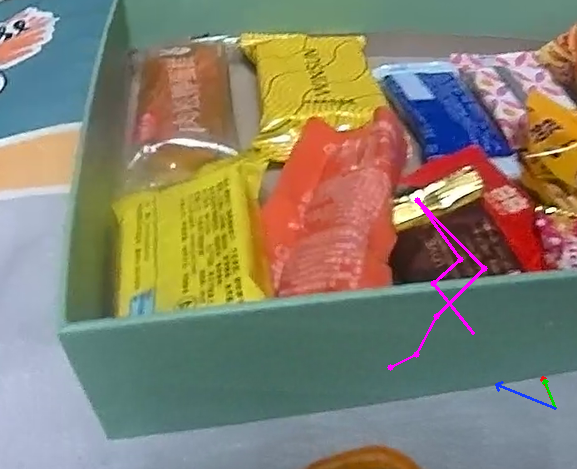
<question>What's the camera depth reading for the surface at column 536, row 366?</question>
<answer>About 0.200m.</answer>
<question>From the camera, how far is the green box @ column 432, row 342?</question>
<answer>About 0.178m.</answer>
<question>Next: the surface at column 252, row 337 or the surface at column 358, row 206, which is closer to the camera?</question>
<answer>The surface at column 252, row 337.</answer>
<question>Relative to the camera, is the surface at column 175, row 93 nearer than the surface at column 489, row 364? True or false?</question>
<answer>False.</answer>
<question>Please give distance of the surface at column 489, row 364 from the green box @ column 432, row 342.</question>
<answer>About 0.030m.</answer>
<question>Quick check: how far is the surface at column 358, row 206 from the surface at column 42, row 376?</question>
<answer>About 0.130m.</answer>
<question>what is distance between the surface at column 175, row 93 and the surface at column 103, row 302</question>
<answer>About 0.115m.</answer>
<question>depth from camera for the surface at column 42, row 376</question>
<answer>About 0.205m.</answer>
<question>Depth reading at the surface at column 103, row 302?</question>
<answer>About 0.201m.</answer>
